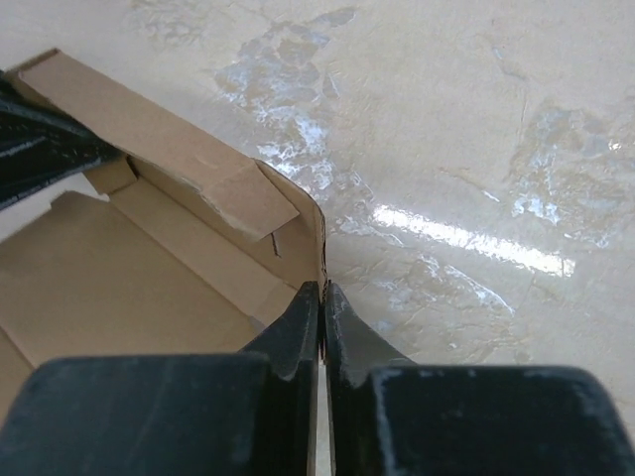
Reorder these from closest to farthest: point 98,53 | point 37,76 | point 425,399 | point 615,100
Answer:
1. point 425,399
2. point 37,76
3. point 615,100
4. point 98,53

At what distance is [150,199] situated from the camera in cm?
22.6

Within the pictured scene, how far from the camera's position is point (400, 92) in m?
0.27

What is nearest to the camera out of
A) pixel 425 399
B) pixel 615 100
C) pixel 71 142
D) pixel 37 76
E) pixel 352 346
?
pixel 425 399

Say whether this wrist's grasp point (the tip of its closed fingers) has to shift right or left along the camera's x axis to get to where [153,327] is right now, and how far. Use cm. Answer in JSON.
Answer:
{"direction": "left", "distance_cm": 8.5}

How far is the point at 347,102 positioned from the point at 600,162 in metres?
0.17

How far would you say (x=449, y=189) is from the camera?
0.26 meters

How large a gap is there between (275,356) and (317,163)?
21.6 cm

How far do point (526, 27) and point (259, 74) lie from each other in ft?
0.62

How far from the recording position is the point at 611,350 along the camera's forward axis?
0.782 ft

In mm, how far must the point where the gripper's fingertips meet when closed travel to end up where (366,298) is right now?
122

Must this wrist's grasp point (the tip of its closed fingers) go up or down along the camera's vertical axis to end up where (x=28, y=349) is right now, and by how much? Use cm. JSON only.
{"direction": "down", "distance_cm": 3.5}

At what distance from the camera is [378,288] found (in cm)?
26.5

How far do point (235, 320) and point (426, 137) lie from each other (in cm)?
17.6

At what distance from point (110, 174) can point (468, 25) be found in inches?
10.01

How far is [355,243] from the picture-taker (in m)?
0.27

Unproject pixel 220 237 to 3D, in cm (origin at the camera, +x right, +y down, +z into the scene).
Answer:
(-5.6, -0.4, 21.1)

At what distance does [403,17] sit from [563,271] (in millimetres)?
206

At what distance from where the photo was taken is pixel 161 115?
6.58 inches

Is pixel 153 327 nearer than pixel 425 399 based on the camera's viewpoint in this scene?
No

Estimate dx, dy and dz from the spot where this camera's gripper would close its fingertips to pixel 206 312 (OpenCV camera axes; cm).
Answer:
(-5.8, 1.7, 4.5)

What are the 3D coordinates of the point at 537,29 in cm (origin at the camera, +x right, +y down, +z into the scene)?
(14.4, -14.6, 26.1)

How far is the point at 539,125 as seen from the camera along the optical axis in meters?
0.26

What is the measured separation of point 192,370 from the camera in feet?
0.11

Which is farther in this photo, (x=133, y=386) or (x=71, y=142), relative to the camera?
(x=71, y=142)

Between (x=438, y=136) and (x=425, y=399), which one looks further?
(x=438, y=136)

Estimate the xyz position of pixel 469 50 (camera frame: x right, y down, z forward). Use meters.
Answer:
(0.100, -0.134, 0.268)
